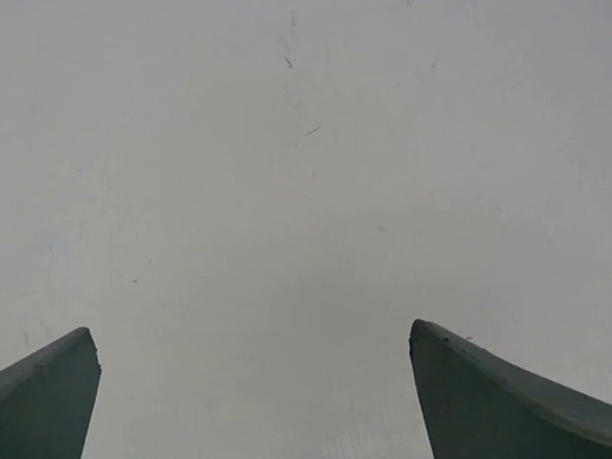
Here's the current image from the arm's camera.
Relative to the camera, the point at <562, 27> sits at a depth of 419mm.
In the real scene, the point at <2, 264> and the point at <562, 27> are separated by 447mm, point to point.
The estimated depth of the point at <106, 128> from the camera is 428mm.
Of the point at <2, 264> and the point at <378, 312>, the more distant from the viewpoint is the point at <2, 264>.
The Euclidean distance from the point at <296, 17> to the point at <378, 312> measures 268mm.
From the point at <106, 409> to the point at <106, 128> it is 225mm.
The distance between the lens and the point at <167, 2> is 491mm.
Between the point at <296, 17> and the point at <106, 409>, the one lying at greater depth is the point at <296, 17>.
